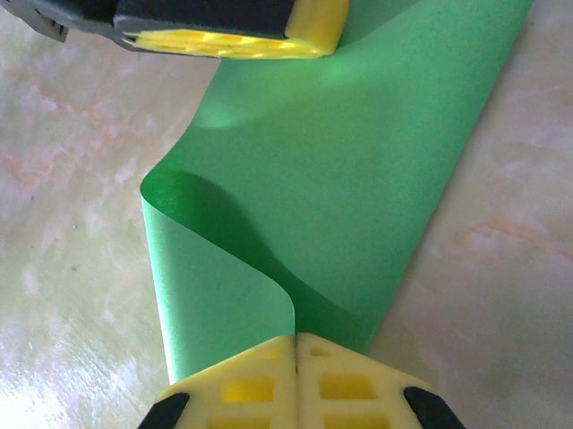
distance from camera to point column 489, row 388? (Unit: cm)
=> 8.3 centimetres.
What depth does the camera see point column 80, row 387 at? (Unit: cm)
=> 14.5 centimetres.
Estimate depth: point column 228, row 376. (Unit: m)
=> 0.070 metres.
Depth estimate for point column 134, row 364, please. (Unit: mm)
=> 134 millimetres.
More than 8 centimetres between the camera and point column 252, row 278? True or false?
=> True.
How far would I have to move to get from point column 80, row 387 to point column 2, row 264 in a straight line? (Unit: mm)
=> 92 millimetres.
